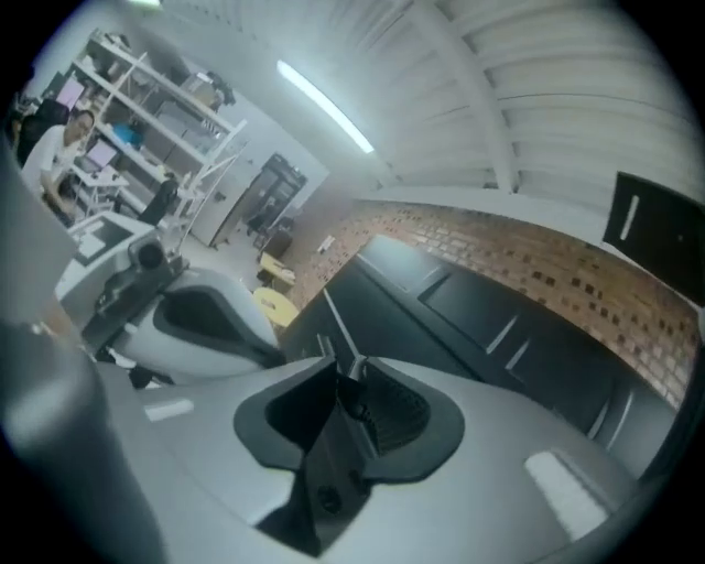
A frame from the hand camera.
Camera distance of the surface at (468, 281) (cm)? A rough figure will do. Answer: 23 cm, roughly.
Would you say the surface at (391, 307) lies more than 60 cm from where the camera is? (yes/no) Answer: no
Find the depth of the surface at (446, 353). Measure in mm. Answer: Approximately 174 mm.
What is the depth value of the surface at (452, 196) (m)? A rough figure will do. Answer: About 1.17 m.
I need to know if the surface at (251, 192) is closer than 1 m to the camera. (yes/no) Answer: no
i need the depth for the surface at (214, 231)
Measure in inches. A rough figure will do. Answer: 99 in or so.
